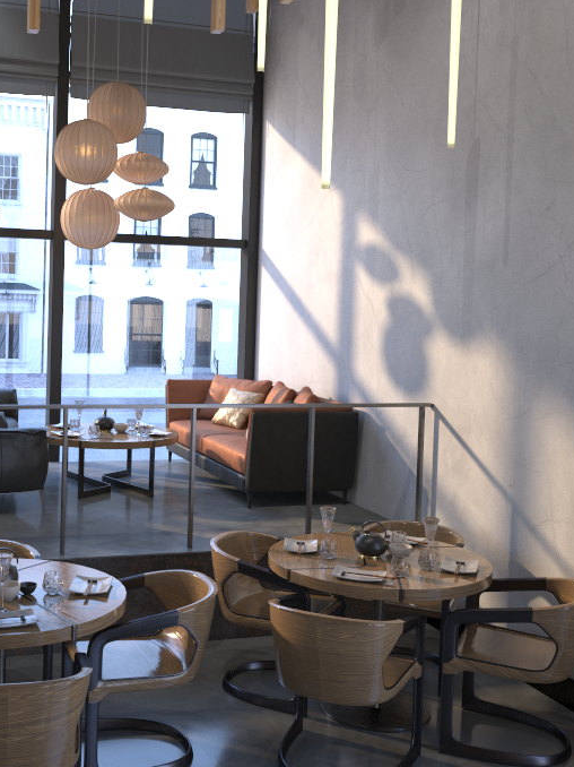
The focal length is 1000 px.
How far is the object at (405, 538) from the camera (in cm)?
534.9
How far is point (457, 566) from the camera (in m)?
4.800
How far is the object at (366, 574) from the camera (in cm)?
461.7
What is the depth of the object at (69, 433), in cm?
745.2
